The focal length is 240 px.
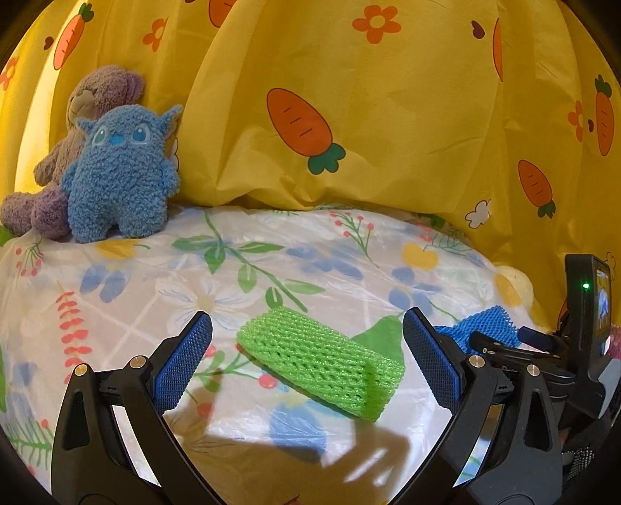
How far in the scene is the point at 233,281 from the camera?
0.24m

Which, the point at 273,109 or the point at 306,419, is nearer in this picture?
the point at 306,419

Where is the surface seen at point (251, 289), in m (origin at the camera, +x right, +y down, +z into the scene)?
(-0.058, 0.045, 0.240)

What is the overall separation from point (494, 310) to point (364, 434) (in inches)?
9.85

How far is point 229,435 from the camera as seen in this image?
111 millimetres

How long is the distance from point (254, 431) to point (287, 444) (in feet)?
0.08

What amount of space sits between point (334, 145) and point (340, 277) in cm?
22.2

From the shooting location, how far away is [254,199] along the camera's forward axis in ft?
1.18

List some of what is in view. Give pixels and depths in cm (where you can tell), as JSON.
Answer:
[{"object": "flowery sheet", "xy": [163, 272], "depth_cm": 22.7}, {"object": "purple teddy bear", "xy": [89, 105]}, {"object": "fuzzy blue plush monster", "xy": [120, 175], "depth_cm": 22.6}, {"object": "green foam net", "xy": [322, 365]}]

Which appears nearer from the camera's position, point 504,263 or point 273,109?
point 273,109

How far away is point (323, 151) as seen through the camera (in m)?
0.37

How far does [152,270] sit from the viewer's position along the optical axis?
22.4 cm

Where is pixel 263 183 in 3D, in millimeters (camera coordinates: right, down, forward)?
(-63, -93, 331)

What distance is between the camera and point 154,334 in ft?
0.53

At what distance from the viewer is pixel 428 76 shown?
0.24 metres

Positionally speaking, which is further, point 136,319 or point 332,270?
point 332,270

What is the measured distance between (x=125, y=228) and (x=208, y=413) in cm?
27.0

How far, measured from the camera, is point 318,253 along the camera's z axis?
31.5 cm
